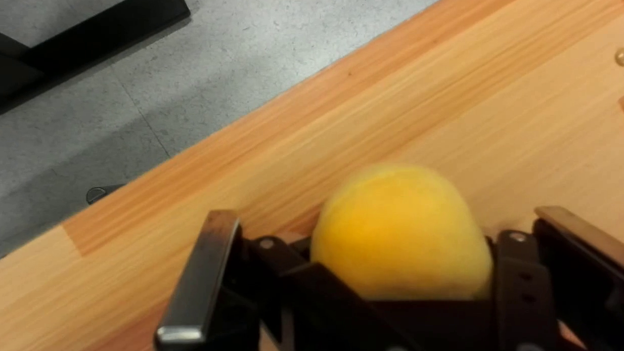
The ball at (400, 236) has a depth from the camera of 118 millimeters.
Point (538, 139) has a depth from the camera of 158 millimeters.
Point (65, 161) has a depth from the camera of 709 millimeters.
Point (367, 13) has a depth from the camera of 772 millimeters.
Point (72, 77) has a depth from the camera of 701 millimeters.
